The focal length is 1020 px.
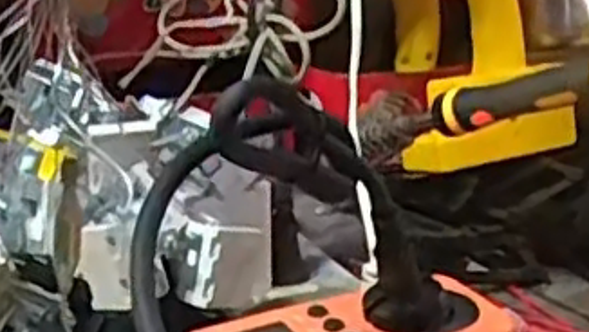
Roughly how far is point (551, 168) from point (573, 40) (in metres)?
0.123

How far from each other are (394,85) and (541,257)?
0.543ft

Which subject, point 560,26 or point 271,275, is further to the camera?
point 560,26

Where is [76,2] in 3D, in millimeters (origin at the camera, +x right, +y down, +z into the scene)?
(-144, -108, 688)

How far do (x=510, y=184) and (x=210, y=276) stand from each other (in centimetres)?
28.8

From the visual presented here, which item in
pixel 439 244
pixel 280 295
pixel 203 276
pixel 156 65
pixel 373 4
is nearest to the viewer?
pixel 203 276

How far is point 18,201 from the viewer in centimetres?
47.6

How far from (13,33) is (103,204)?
0.282 ft

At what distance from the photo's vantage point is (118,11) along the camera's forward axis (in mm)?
699

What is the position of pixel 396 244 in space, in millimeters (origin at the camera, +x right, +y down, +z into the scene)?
(40, 30, 393)

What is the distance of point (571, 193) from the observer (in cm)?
65.6

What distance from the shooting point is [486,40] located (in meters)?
0.695

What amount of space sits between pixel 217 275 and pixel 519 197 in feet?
0.927

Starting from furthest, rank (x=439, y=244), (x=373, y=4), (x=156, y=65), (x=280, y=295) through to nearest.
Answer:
(x=373, y=4) > (x=156, y=65) > (x=439, y=244) > (x=280, y=295)

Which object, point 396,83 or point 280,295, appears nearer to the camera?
point 280,295

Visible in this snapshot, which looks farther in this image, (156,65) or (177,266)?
(156,65)

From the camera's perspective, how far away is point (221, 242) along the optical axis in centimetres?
44.4

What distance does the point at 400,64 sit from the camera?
766mm

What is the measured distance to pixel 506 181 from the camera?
0.668 m

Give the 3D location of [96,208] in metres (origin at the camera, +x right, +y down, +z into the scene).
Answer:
(-0.088, 0.019, 0.461)

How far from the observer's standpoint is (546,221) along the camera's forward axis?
2.084 feet

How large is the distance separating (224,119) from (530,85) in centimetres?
25.8

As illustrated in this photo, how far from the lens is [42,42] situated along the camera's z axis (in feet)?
1.528
